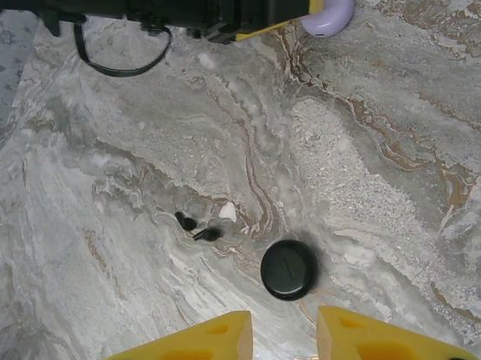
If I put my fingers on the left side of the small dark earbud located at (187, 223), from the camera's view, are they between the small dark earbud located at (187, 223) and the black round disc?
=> No.
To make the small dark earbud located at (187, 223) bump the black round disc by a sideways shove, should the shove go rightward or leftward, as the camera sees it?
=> Rightward.
